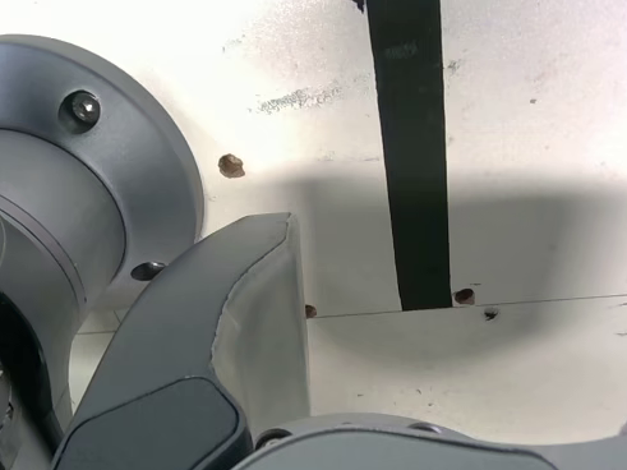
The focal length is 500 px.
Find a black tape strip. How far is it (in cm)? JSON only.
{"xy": [414, 148], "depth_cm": 16.4}
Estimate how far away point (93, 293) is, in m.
0.160
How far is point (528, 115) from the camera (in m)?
0.154
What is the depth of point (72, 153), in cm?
15.8
